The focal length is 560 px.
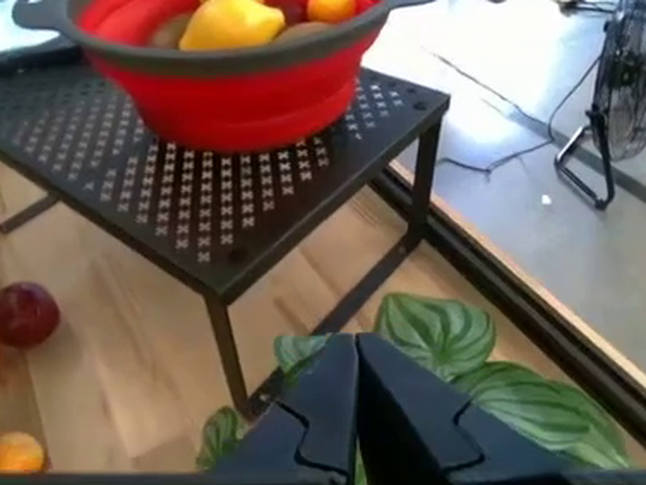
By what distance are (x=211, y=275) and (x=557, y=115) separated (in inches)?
85.15

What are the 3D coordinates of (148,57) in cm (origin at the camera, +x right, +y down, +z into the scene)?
(-7.9, -8.4, 25.0)

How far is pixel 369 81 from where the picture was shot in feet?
1.28

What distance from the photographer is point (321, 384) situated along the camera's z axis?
0.08 metres

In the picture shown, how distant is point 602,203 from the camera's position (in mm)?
1733

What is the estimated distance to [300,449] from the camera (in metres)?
0.06

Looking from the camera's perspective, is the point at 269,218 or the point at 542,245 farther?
the point at 542,245

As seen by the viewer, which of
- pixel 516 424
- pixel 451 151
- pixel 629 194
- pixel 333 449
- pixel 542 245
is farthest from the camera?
pixel 451 151

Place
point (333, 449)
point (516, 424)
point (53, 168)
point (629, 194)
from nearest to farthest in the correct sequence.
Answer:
1. point (333, 449)
2. point (516, 424)
3. point (53, 168)
4. point (629, 194)

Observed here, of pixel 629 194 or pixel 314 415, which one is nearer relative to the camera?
pixel 314 415

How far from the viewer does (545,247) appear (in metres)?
1.64

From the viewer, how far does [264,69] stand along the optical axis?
26.0 centimetres

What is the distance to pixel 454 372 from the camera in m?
0.21

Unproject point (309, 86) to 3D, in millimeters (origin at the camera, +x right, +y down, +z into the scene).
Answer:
(-7, -80, 287)

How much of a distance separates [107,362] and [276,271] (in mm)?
146

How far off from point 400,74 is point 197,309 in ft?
7.21

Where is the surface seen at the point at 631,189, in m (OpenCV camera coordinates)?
(0.997, -0.171, 1.811)

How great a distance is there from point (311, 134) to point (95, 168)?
13.1 cm

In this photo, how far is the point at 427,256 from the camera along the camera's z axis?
0.46 metres

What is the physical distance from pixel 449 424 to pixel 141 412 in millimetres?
337

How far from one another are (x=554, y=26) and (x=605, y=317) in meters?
1.81

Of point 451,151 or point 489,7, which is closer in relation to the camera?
point 451,151

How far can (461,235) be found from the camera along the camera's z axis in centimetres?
45.1
